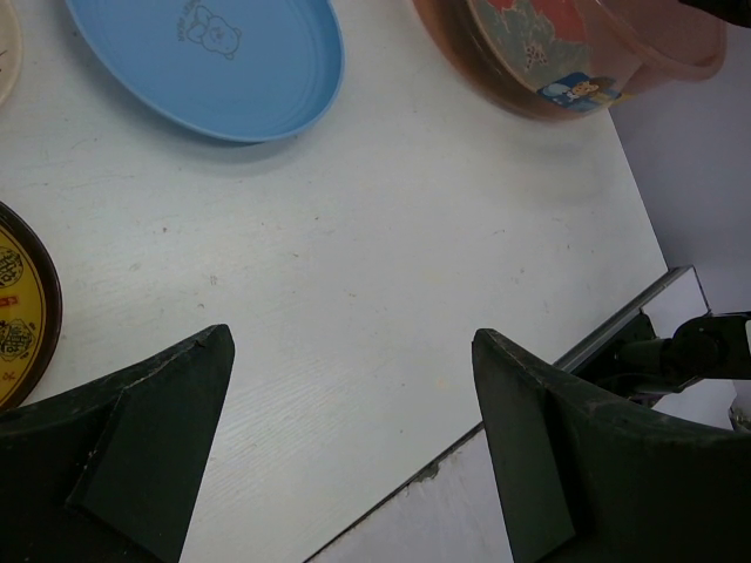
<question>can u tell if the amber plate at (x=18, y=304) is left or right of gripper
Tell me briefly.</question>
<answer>Easy: left.</answer>
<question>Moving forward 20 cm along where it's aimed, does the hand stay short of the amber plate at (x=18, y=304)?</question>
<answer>no</answer>
